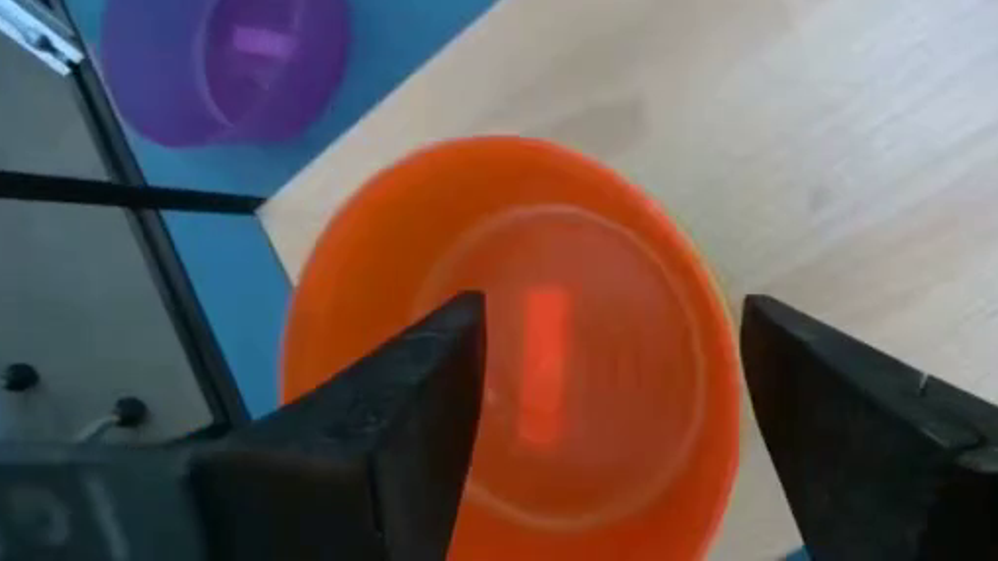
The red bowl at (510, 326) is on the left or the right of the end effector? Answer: Left
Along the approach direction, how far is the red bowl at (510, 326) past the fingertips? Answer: ~7.0 cm
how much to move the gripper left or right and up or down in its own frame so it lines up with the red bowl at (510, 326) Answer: 2.5 cm left, 4.3 cm down
